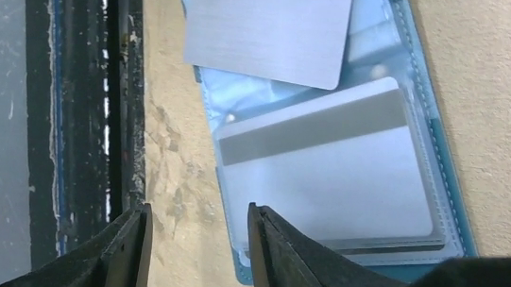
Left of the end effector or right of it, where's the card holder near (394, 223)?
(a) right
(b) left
a
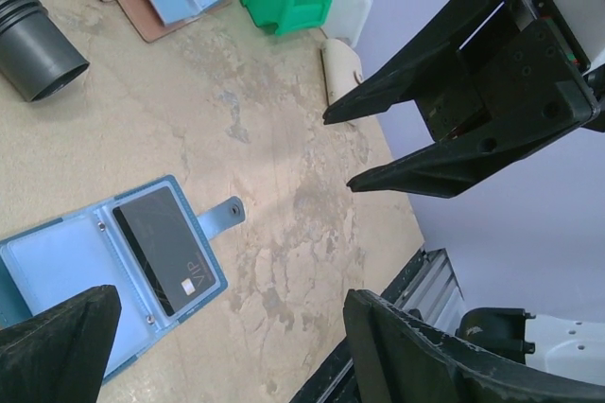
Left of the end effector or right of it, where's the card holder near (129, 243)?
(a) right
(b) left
b
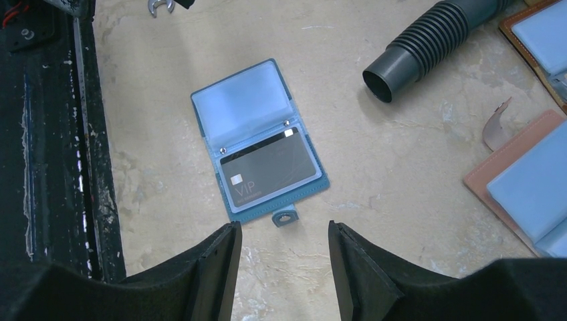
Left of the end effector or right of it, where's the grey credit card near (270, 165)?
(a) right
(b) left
b
